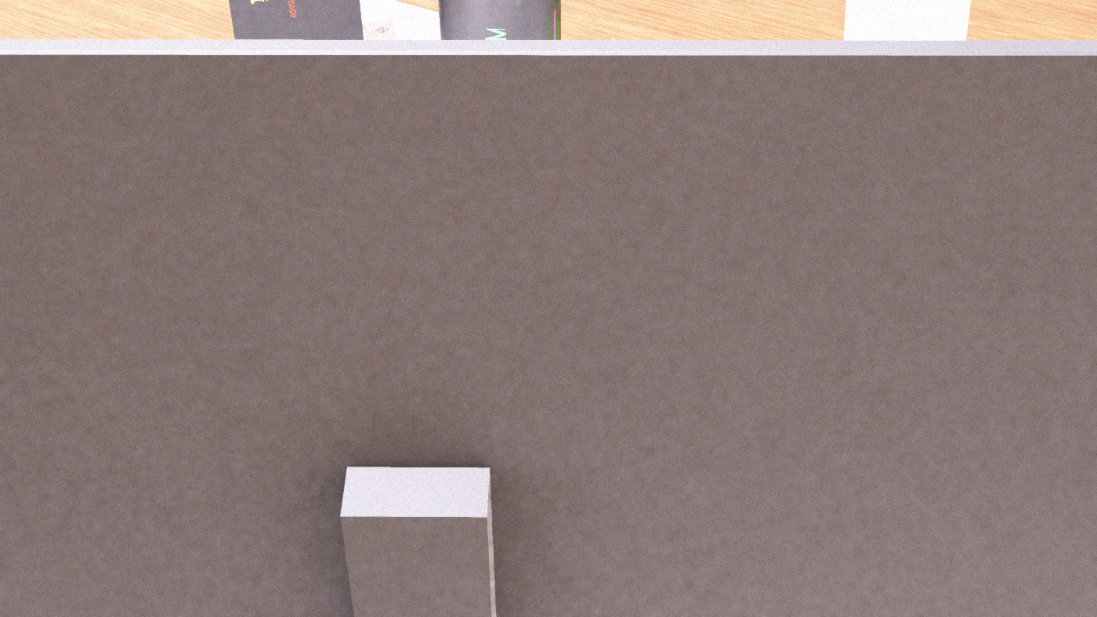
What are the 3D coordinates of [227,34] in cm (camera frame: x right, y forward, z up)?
(-55.7, 285.2, 47.5)

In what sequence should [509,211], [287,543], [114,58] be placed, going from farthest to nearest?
[287,543] > [509,211] > [114,58]

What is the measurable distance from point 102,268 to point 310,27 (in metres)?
0.697

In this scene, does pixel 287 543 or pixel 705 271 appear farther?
pixel 287 543

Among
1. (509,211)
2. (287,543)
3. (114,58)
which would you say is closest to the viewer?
(114,58)

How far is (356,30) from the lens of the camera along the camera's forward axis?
1246 millimetres

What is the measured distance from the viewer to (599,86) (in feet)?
1.698

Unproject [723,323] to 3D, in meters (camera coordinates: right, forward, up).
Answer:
(0.062, 0.584, -0.005)

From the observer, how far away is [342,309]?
582mm

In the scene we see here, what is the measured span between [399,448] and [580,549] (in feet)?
0.300

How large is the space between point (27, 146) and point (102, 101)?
33 mm

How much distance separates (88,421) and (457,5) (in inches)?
23.17

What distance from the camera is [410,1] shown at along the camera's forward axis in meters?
2.930

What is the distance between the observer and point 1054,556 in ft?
2.189

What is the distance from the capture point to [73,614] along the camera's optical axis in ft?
2.298

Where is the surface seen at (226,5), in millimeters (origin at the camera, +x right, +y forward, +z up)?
(-572, 2922, 539)

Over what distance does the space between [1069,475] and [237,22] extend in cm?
78.4

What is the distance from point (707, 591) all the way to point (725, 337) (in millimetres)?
144

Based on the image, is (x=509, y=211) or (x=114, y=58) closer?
(x=114, y=58)

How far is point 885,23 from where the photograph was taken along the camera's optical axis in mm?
937

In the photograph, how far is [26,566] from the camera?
67.9 centimetres

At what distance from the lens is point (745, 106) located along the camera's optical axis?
522 millimetres
